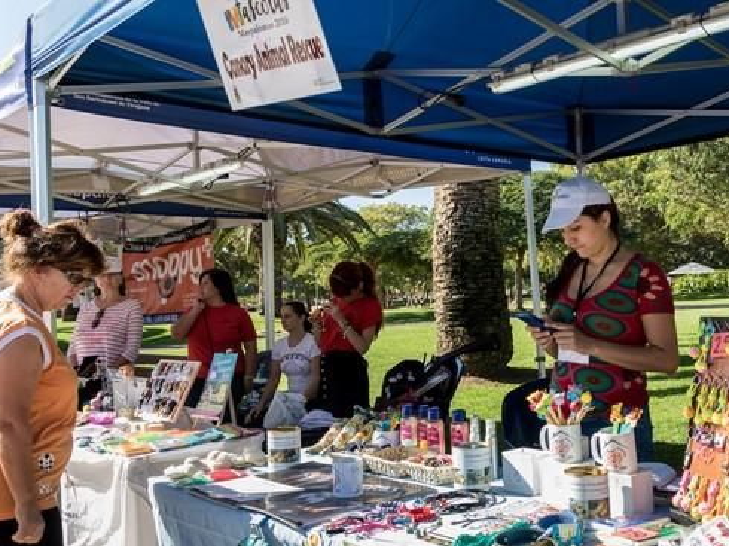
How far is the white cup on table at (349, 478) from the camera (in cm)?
245.7
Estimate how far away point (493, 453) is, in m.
2.549
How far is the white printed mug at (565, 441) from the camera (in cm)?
216.8
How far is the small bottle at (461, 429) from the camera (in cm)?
264.3
